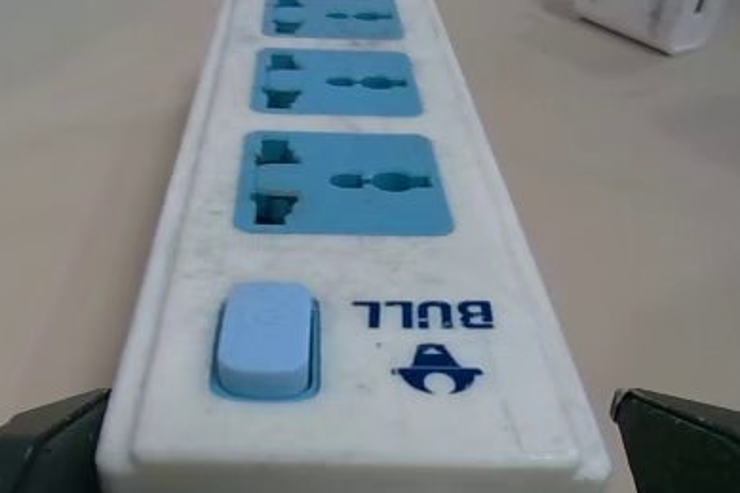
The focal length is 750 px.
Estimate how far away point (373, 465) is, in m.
0.078
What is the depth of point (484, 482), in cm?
7.9
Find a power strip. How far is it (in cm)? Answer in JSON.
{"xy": [352, 406], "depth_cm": 8.3}
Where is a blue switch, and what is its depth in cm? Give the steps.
Location: (267, 343)
Edges: (217, 340), (316, 340)
Span in the image = 316 − 217 = 99 px
Physical span ≈ 1.1 cm
Depth = focal length × physical span ÷ span in the image = 750 × 1.1 ÷ 99 = 8.3 cm
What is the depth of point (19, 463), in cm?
7.4
